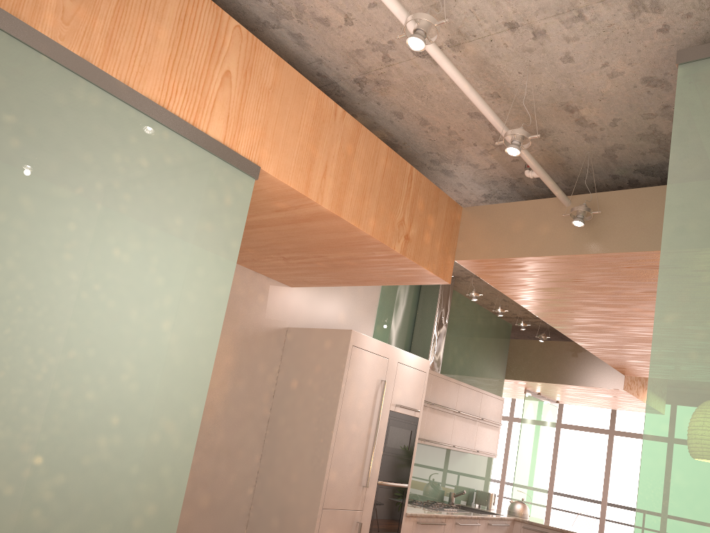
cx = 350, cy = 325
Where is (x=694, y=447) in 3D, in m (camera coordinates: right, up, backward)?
(1.23, -0.44, -2.19)

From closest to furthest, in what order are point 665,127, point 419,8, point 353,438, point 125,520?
point 125,520 → point 419,8 → point 665,127 → point 353,438

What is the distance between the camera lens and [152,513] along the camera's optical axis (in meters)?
2.51

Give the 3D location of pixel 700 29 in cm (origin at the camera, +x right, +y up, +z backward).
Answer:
(148, 126, -259)

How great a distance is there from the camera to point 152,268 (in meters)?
2.48

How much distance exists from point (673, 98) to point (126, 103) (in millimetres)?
2602

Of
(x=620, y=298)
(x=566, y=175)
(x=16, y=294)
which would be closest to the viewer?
(x=16, y=294)

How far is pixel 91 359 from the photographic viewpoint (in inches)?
90.5

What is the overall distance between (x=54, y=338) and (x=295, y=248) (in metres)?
2.11

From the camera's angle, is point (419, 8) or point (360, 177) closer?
point (419, 8)

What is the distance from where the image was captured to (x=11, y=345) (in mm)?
2080

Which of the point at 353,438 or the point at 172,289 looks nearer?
the point at 172,289

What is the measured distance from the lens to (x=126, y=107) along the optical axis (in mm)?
2379

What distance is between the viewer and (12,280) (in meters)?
2.08

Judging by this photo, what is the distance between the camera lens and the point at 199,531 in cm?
461

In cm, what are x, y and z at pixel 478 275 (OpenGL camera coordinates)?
(95, 37, -455)

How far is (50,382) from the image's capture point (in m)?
2.18

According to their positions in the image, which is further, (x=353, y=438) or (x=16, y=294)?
(x=353, y=438)

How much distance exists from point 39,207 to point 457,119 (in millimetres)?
2415

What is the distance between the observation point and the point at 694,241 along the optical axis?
236 cm

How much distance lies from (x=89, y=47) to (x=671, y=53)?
2476mm

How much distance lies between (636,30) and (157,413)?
2626 mm

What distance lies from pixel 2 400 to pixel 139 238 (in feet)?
2.57
